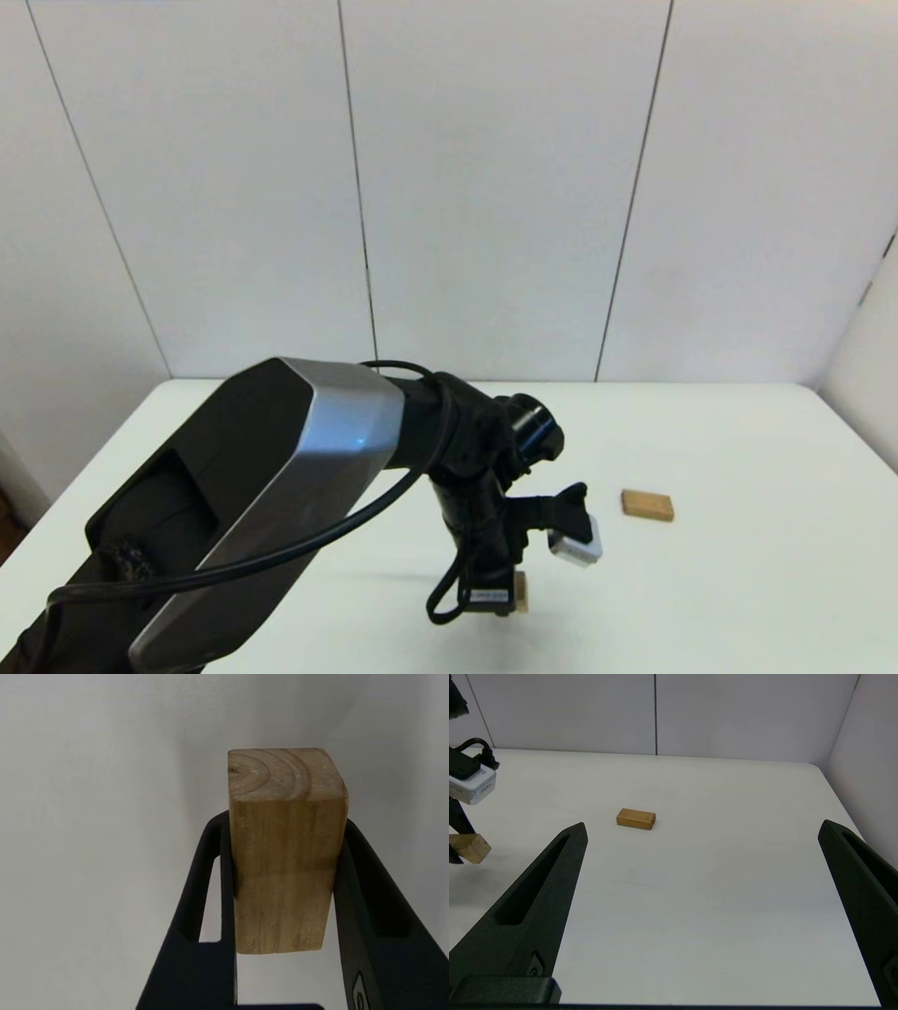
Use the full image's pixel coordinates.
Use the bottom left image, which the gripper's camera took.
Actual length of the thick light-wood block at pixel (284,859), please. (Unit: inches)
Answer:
2.5 inches
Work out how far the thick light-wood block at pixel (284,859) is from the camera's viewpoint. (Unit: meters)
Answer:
0.101 meters
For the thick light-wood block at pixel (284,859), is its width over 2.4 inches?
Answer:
no
